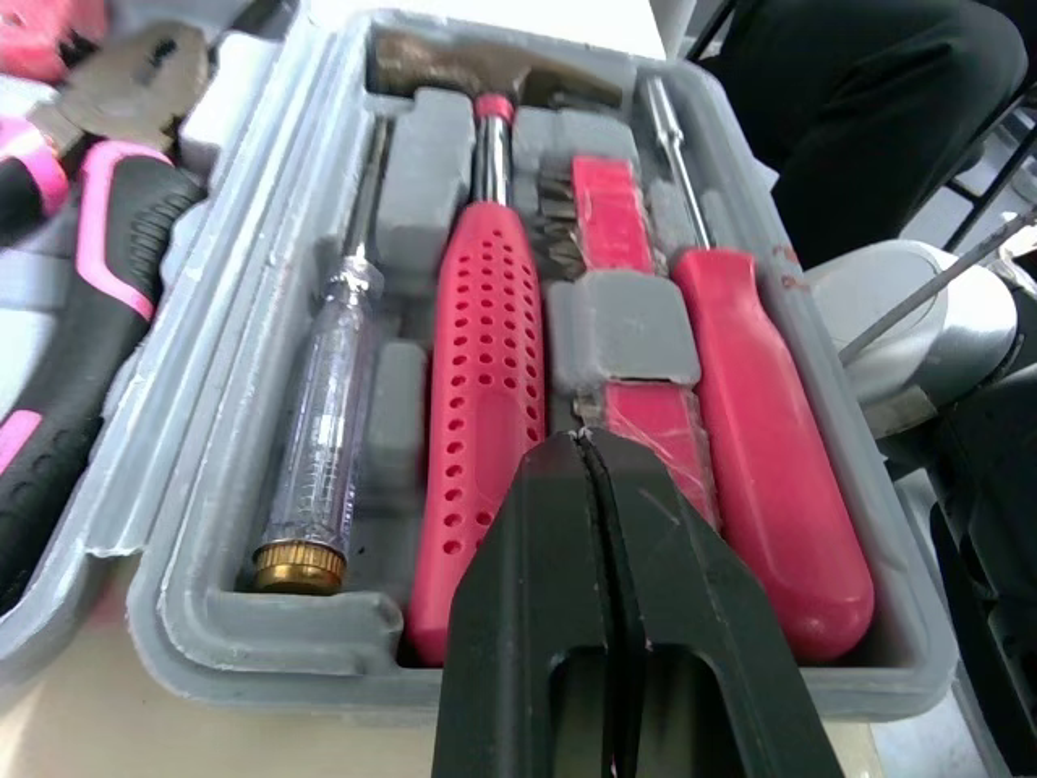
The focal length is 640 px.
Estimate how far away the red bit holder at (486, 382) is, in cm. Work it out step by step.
True size: about 2.0 cm
Edges: (433, 377), (543, 388)
Apparent size = sqrt((543 - 433)^2 + (388 - 377)^2) = 111 px
Distance = focal length * true size / apparent size = 640 * 2.0 / 111 = 11.5 cm
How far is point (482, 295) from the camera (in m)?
0.12
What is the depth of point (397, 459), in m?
0.10
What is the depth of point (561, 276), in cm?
14.6
